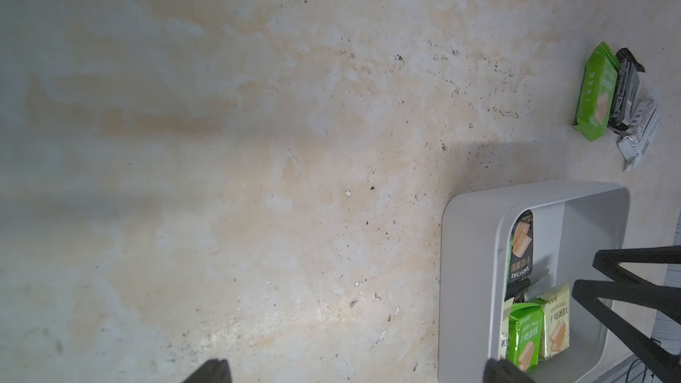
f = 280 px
From the gripper's perspective, how far above or below its aim is the loose green packet at pixel (594, 95)?
=> 5.3 centimetres up.
From the gripper's perspective, how far above or below its aim is the loose black packet at pixel (627, 91)?
=> 5.4 centimetres up.
Give the horizontal offset in the image from the fingertips to the loose black packet at pixel (627, 91).
=> 31.8 centimetres to the right.
Estimate depth: the loose green packet at pixel (594, 95).
=> ~27.9 centimetres.
Which side would I find the loose green packet at pixel (594, 95) on relative to my fingers, left or right?
=> Right.
How much does the wrist need to advance for the fingertips to be even with the loose black packet at pixel (627, 91)?
=> ~26.4 centimetres.
